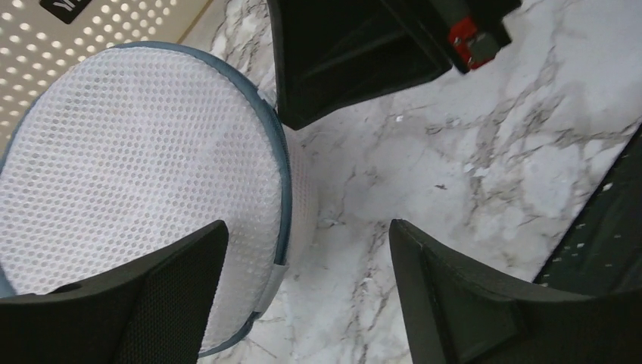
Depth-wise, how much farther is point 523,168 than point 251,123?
Roughly 106 mm
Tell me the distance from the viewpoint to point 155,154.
Roughly 158 mm
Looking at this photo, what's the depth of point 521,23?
Roughly 266 mm
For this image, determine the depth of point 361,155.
Roughly 275 mm
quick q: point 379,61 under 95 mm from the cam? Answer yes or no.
No
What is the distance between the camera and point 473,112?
Roughly 264 mm
